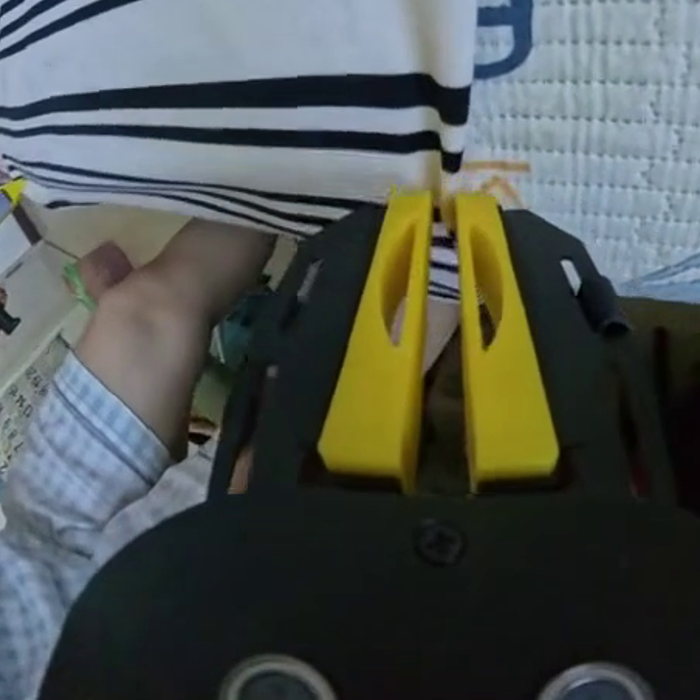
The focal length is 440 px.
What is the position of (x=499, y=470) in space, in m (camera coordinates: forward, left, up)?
(0.064, -0.021, -0.019)

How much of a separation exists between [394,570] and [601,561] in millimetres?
25

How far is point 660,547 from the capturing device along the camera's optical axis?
0.05m

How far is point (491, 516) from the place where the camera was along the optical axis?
0.06 meters

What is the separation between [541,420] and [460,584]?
29 millimetres

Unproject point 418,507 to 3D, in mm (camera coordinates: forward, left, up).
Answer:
(57, -8, -21)

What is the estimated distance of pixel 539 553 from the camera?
0.05 metres

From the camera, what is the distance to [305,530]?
5.8 cm

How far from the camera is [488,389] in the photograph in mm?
72

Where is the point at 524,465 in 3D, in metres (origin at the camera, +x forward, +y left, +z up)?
(0.063, -0.025, -0.019)

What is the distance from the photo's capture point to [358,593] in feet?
0.17

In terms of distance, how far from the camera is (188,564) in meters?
0.06

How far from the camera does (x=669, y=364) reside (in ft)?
2.18

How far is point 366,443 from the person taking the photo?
0.07m
